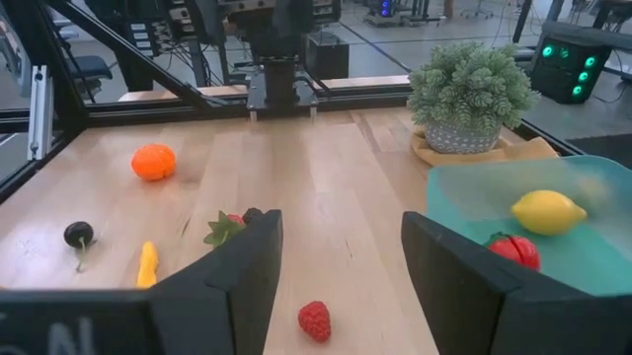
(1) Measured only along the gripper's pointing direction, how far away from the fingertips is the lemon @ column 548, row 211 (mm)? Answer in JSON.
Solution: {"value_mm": 168}
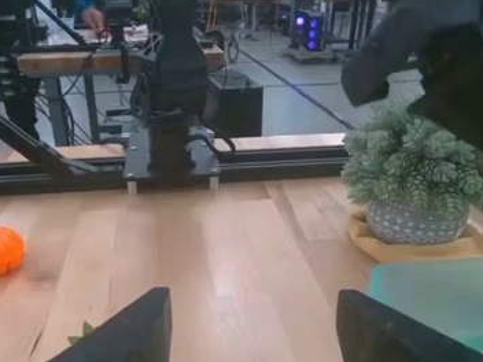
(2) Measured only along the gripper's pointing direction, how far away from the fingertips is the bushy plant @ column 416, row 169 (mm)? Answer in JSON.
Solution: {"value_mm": 284}
